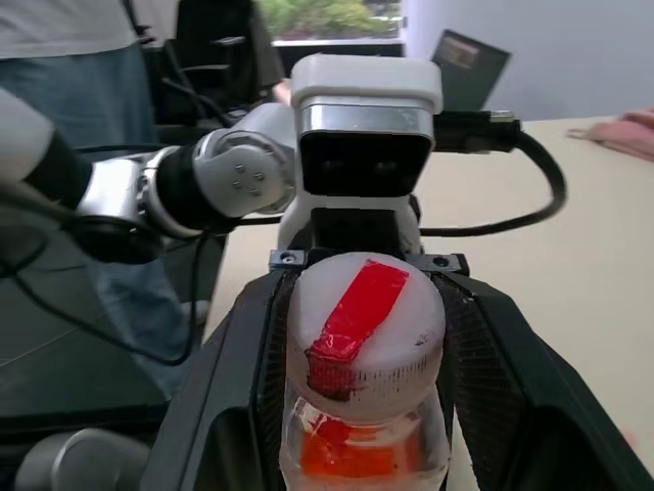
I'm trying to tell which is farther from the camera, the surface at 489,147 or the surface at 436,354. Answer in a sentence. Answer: Looking at the surface at 489,147 and the surface at 436,354, the one further back is the surface at 489,147.
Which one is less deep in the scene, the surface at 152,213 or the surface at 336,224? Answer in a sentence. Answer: Between the surface at 336,224 and the surface at 152,213, the nearer to the camera turns out to be the surface at 336,224.
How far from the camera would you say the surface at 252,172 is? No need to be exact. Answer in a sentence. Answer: The image puts the surface at 252,172 at a depth of 245 mm.
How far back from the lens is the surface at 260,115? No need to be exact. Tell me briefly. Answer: The scene depth at the surface at 260,115 is 254 mm.
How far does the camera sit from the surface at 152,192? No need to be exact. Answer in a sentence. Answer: The camera sees the surface at 152,192 at a depth of 279 mm.
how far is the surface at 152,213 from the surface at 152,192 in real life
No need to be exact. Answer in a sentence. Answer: The actual distance between the surface at 152,192 and the surface at 152,213 is close to 14 mm.
